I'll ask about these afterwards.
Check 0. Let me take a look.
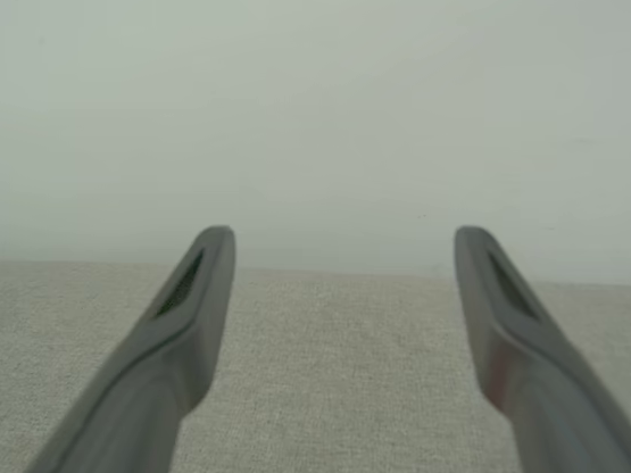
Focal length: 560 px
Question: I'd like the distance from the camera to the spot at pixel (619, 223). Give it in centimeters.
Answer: The depth is 59.1 centimetres.

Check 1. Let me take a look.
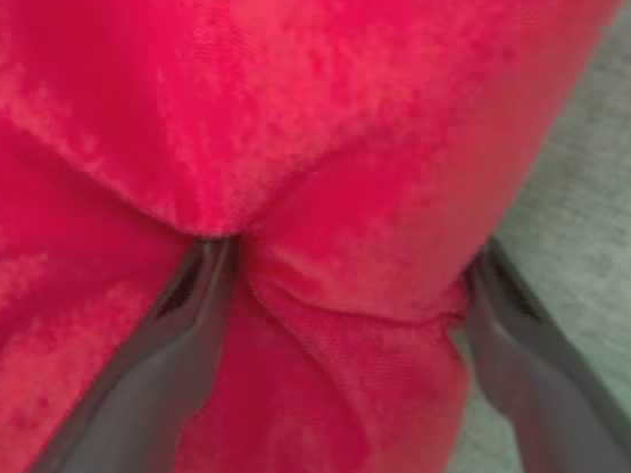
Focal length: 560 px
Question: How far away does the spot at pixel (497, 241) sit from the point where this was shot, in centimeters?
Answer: 9.4 centimetres.

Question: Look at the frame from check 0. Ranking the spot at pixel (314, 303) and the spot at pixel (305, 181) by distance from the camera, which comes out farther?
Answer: The spot at pixel (305, 181) is the farther one.

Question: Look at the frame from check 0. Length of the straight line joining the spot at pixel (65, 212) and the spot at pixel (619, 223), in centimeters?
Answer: It comes to 64.9 centimetres.

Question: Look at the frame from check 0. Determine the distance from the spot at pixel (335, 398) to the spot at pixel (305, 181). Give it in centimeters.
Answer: My estimate is 33.2 centimetres.

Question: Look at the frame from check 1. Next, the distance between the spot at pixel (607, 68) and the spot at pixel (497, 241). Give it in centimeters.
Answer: It comes to 3.2 centimetres.

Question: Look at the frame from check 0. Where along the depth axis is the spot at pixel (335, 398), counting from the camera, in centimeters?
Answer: Approximately 33.8 centimetres.

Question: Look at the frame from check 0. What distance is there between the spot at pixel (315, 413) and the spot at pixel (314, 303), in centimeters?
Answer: That's roughly 12.6 centimetres.

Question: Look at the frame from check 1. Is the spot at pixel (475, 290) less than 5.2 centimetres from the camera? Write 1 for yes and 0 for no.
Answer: 0

